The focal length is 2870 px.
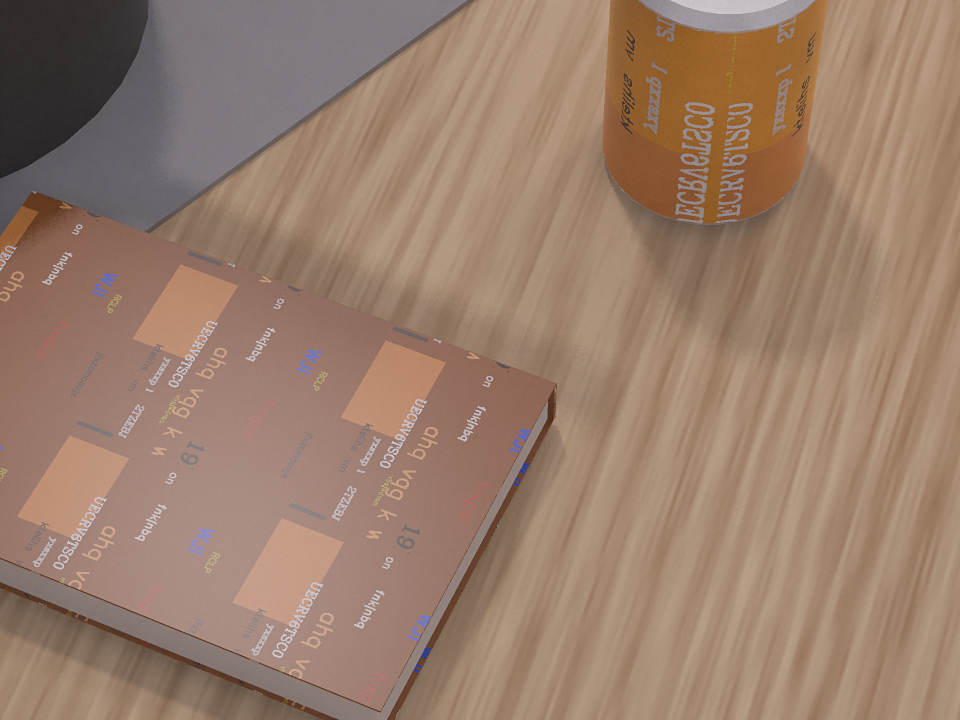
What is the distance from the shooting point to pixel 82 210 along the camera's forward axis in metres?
1.002

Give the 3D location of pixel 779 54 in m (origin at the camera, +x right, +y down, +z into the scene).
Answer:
(0.100, -0.102, 0.958)

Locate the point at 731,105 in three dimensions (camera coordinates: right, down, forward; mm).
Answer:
(85, -86, 972)

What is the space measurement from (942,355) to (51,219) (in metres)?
0.314

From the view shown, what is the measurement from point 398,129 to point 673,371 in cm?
14.6

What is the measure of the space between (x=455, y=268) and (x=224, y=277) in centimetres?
8.6

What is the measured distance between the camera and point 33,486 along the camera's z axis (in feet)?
3.066

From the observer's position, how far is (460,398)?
3.135 feet

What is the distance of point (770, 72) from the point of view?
0.963 metres

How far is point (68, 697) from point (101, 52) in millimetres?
250

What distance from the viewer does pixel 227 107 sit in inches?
41.64

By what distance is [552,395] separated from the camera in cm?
96.4

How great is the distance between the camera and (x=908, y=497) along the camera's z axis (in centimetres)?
96.2

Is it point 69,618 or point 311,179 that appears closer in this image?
point 69,618

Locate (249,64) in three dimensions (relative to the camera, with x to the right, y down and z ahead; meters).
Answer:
(-0.086, -0.110, 1.070)

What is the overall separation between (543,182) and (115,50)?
16.4 cm

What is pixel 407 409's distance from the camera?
953 mm

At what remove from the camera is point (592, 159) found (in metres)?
1.047

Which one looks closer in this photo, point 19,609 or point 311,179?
point 19,609

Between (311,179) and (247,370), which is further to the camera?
(311,179)

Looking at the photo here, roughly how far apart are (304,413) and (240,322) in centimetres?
4.4
